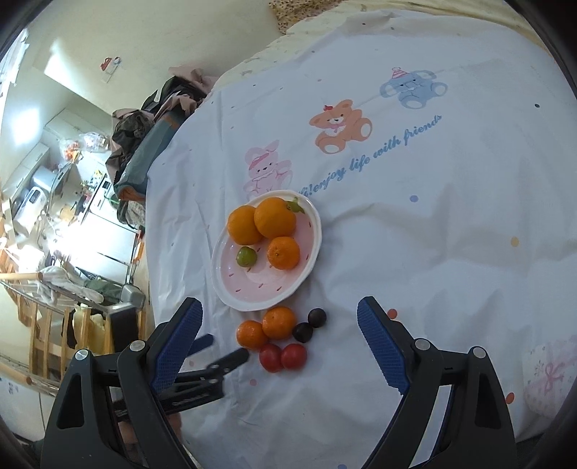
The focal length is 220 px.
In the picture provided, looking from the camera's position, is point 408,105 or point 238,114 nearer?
point 408,105

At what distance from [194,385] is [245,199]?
339 mm

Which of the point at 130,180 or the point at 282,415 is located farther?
the point at 130,180

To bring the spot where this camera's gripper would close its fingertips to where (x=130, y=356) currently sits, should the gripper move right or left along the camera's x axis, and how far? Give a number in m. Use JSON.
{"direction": "left", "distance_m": 0.056}

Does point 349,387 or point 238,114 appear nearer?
point 349,387

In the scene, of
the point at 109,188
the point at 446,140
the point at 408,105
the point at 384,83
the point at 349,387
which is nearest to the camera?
the point at 349,387

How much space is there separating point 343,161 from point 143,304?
1.993m

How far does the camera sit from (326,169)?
32.8cm

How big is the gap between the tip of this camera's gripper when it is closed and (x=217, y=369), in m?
0.126

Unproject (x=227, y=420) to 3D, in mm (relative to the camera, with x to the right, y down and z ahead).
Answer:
(-75, 255, 230)

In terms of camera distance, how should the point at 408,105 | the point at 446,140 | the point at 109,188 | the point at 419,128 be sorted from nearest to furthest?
1. the point at 446,140
2. the point at 419,128
3. the point at 408,105
4. the point at 109,188

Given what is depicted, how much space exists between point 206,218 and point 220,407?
0.375m

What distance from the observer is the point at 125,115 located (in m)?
0.787

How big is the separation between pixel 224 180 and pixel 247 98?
1.100 feet

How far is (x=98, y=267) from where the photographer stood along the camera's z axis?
6.060 feet

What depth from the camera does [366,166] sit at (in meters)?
0.285

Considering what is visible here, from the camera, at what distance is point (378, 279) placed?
221 millimetres

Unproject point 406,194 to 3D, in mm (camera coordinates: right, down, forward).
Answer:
(151, -54, 231)

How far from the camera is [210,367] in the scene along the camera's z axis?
0.624 feet

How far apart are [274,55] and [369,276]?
3.184ft

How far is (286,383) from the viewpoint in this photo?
228mm

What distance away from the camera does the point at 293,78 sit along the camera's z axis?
0.515 metres

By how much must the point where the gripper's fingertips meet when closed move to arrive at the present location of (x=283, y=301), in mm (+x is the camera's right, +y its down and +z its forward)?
(4, 45, 156)

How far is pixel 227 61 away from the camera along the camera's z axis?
1111mm

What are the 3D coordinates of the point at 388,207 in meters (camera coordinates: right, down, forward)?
(0.130, -0.038, 0.242)

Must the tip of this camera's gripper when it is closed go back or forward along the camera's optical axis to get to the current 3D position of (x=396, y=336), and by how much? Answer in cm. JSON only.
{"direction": "back", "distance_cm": 5.4}

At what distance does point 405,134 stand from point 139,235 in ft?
9.510
